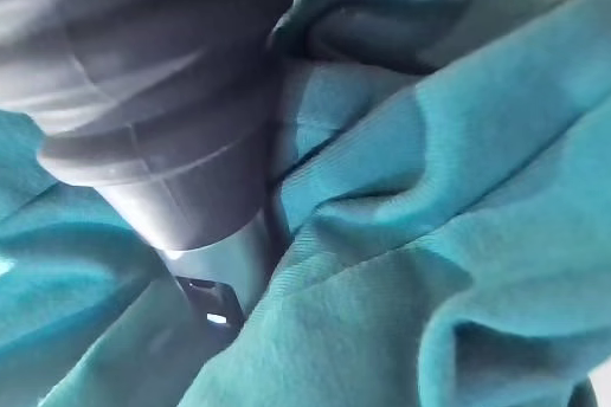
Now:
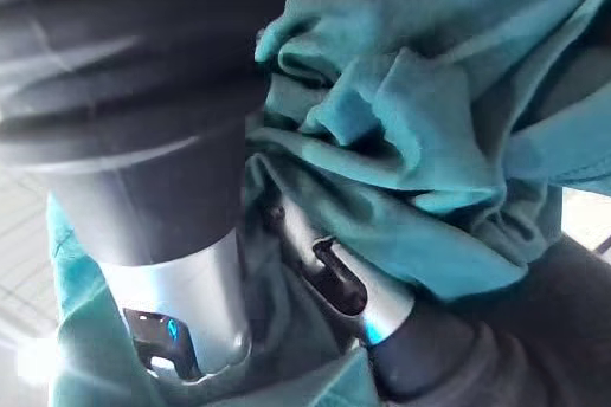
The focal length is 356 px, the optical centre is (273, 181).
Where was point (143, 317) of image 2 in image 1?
moved
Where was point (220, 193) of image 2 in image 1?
on the gripper
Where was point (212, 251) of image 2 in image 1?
on the gripper
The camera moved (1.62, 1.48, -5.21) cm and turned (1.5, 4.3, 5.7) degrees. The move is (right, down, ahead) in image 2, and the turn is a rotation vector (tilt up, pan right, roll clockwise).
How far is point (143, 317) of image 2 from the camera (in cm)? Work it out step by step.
Same point in image 1: it moved, so can't triangulate
Estimated depth: about 7.7 cm
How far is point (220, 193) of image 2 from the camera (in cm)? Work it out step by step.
Same point in image 1: it moves with the camera, so can't triangulate
Estimated depth: about 7.1 cm
